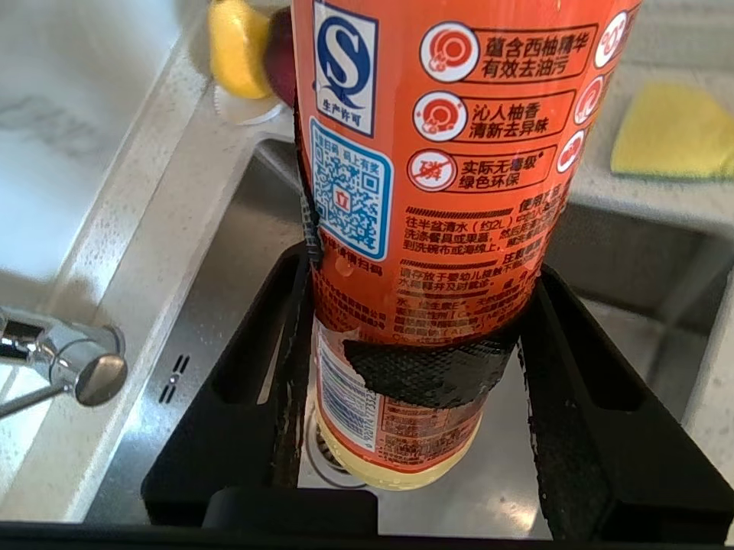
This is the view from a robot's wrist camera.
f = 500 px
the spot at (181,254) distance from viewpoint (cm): 47.2
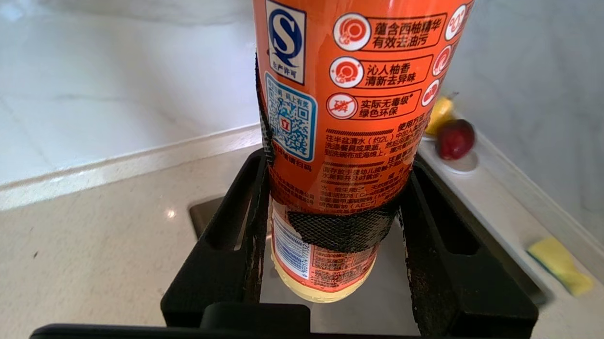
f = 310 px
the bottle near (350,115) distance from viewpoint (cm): 8.0
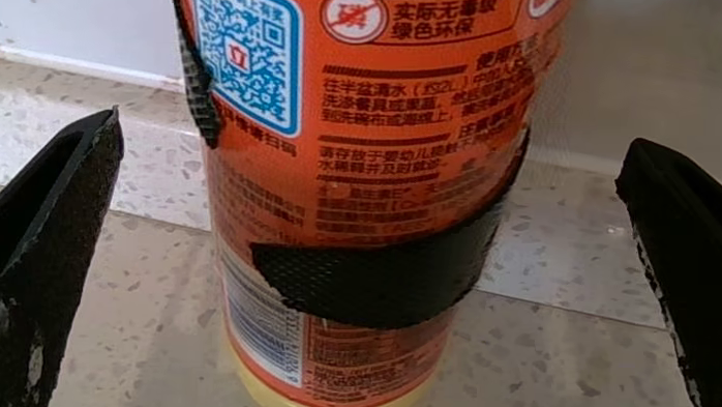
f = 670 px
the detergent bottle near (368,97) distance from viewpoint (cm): 7.8
